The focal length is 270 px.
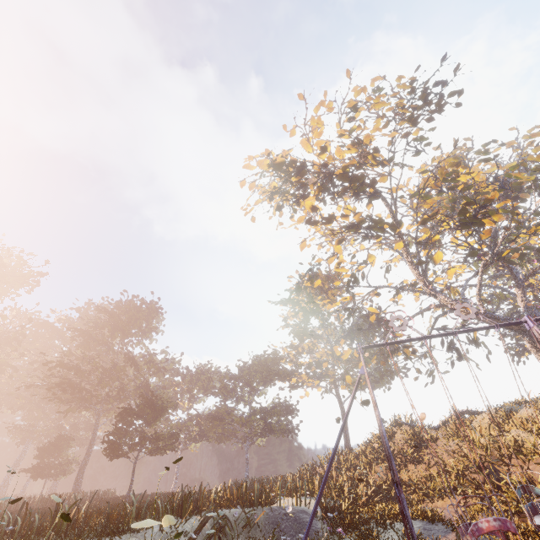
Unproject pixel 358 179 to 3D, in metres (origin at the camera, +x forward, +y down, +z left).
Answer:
(21.22, -7.13, -6.93)

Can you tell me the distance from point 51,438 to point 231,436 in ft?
108

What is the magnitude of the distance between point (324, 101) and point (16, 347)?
56080 mm

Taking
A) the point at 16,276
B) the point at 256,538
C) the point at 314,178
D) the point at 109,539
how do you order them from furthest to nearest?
the point at 16,276, the point at 314,178, the point at 256,538, the point at 109,539

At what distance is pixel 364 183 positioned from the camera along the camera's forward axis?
67.5 feet

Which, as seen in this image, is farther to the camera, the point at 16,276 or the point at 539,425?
the point at 16,276

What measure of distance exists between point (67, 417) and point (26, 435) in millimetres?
8268

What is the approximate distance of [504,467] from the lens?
13.4 metres

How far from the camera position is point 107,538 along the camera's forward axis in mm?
7820

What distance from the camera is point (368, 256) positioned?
77.8 feet

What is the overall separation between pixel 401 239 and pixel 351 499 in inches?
781

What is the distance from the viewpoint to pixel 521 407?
17391 mm

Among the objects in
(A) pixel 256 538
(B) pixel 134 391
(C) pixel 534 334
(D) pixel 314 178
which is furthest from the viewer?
(B) pixel 134 391

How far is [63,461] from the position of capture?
1471 inches

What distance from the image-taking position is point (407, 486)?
56.2ft

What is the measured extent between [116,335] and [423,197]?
43.1 m

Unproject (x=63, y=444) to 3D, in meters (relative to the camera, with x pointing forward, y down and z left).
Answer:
(38.47, 24.82, 29.39)

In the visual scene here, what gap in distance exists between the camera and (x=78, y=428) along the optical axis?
5022 cm

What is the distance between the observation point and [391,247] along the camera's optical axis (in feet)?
84.2

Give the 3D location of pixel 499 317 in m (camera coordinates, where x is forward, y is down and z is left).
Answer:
(20.03, 3.54, -17.00)

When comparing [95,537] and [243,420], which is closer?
[95,537]

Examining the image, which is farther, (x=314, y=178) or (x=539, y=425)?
(x=314, y=178)

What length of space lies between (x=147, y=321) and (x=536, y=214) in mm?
49043
